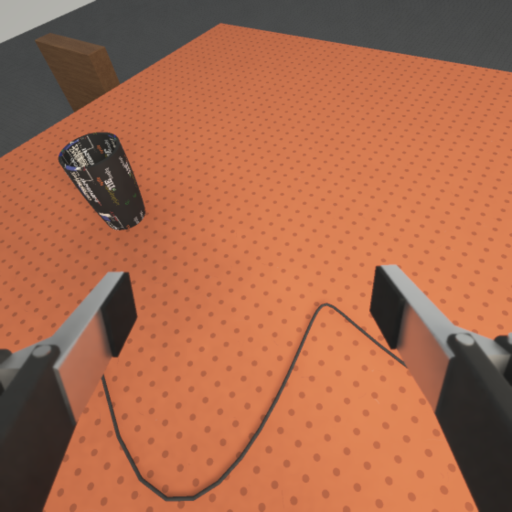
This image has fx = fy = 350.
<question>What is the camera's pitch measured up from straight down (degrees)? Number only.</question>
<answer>38</answer>
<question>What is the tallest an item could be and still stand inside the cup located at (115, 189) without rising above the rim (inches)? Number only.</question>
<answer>5</answer>
